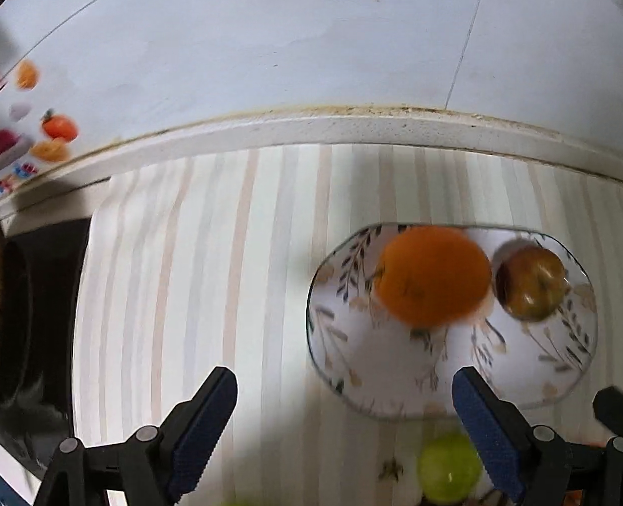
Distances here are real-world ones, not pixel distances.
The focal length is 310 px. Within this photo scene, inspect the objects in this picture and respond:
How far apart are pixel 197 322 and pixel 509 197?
0.337m

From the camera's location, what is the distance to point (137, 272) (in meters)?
0.297

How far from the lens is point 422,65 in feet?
0.706

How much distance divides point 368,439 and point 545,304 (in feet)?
0.589

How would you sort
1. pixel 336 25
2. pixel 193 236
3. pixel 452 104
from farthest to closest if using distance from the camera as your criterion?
pixel 193 236
pixel 452 104
pixel 336 25

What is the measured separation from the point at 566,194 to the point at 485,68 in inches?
7.18

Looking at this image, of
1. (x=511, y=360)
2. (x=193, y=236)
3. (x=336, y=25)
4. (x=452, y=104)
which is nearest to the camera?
(x=336, y=25)

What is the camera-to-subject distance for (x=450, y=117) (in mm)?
262

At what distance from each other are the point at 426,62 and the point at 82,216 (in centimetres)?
44.4

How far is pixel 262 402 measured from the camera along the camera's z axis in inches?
9.41

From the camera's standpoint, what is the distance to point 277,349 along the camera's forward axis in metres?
0.252

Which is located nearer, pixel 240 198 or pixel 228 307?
pixel 228 307

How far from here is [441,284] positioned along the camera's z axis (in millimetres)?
179

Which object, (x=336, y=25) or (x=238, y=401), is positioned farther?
(x=238, y=401)

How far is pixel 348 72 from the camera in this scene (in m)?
0.235

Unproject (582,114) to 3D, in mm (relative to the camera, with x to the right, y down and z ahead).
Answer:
(276, -159, 204)

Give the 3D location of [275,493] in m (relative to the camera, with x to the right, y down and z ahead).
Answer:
(-0.038, 0.209, 0.209)

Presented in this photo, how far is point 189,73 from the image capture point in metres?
0.231

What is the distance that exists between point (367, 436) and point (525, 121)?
348mm

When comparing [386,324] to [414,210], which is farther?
[414,210]

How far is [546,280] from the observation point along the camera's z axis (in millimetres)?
179

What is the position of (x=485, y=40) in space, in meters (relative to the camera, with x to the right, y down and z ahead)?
(0.130, -0.176, 0.173)

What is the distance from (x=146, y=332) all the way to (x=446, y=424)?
11.70 inches
